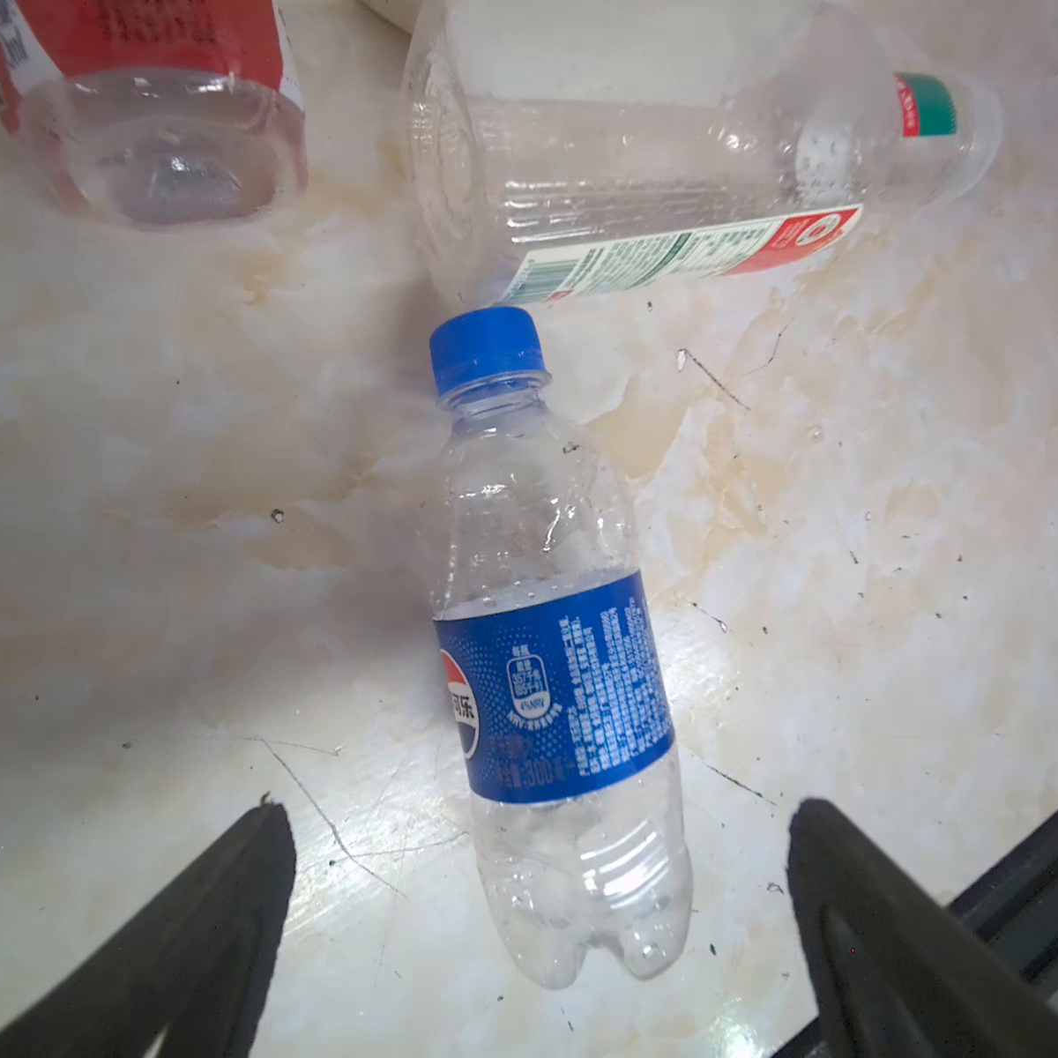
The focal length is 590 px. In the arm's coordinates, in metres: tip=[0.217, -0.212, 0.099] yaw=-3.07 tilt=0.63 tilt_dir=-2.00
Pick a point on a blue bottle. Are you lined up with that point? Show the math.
Blue bottle: at (555, 696)
Where the gripper would land if lowered straight down: (464, 749)
Error right in the image ≈ 0.017 m
Error up in the image ≈ 0.015 m
Image right, in the arm's axes = (cos(yaw), sin(yaw)) = (cos(-3.07), sin(-3.07)) = (-0.997, -0.072)
Image up, in the arm's axes = (-sin(yaw), cos(yaw)) = (0.072, -0.997)
Move = error right · image right + error up · image up = 0.017 · (-0.997, -0.072) + 0.015 · (0.072, -0.997) = (-0.016, -0.016) m
Target = tip + move = (0.217, -0.212) + (-0.016, -0.016) = (0.201, -0.228) m
Length of the move = √((-0.016)² + (-0.016)²) = 0.023 m
Lined up (within 0.02 m)? 0.023 ≥ 0.02, so no
